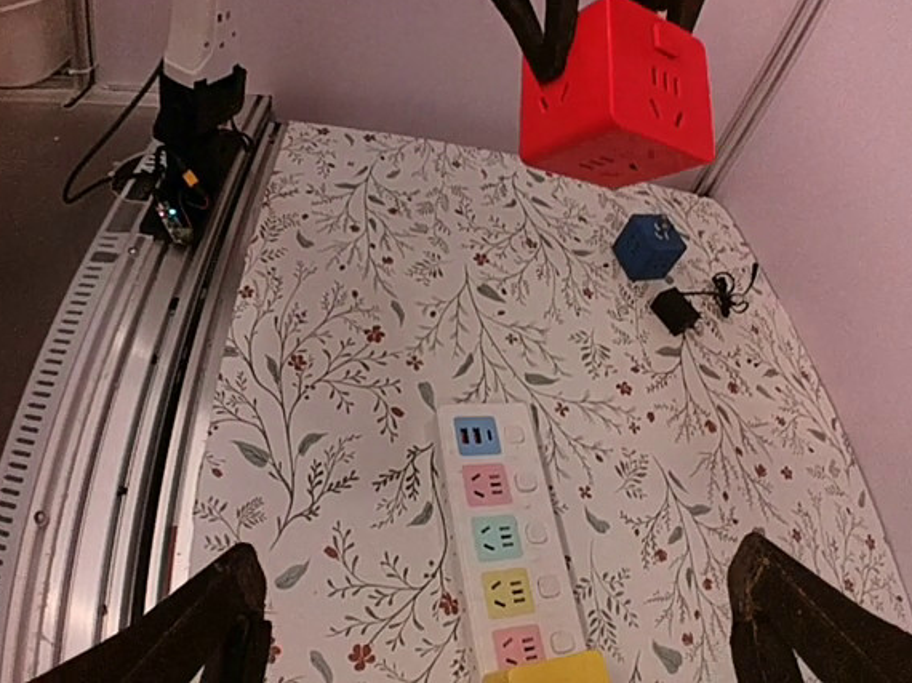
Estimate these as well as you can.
Along the direction of approach, how far does the red cube lie ahead of the tips?
1) 0.13 metres
2) 0.39 metres
3) 0.68 metres
4) 0.22 metres
1
On which side, left or right, of the fingers is the red cube?
1) right
2) left
1
Wrist camera view: which way, up or down, to aim the gripper at the red cube?
1) up
2) down
1
